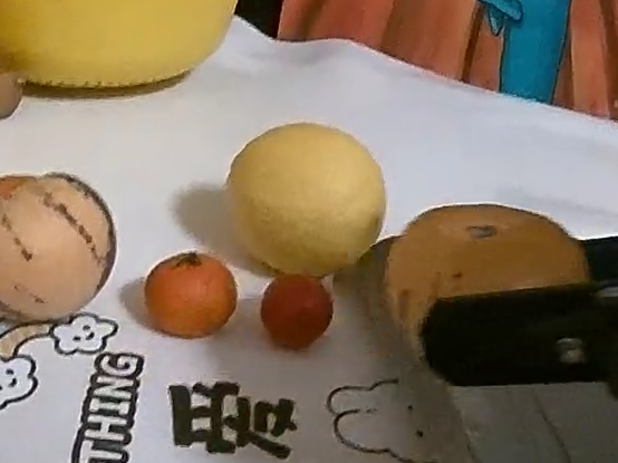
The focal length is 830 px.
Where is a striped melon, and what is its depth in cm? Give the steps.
Pixel: (35, 248)
Edge pixels: (30, 176), (40, 321)
Apparent span = sqrt((40 - 30)**2 + (321 - 176)**2) = 145 px
Physical span ~ 4.4 cm
Distance = focal length * physical span / apparent span = 830 * 4.4 / 145 = 25.2 cm
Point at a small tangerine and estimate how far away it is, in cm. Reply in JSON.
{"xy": [191, 295], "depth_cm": 25.7}
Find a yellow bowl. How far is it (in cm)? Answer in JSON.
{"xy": [116, 2], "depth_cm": 37.4}
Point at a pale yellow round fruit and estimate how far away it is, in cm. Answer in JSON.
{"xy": [306, 200], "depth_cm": 28.1}
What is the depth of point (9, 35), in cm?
38.2
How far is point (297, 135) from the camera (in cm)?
28.9
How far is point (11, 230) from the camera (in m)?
0.229
